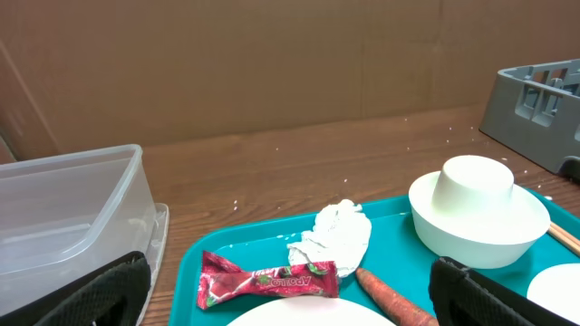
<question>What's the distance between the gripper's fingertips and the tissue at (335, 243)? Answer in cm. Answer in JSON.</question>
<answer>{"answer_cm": 19.8}</answer>
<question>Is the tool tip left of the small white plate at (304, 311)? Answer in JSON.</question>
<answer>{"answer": true}</answer>
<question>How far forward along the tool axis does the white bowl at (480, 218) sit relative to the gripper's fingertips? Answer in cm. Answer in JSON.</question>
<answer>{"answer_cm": 14.3}</answer>
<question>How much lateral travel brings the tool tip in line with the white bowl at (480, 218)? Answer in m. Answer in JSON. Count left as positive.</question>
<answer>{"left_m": -0.170}</answer>
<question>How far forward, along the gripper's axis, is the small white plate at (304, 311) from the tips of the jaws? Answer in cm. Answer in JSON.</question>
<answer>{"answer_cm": 9.6}</answer>
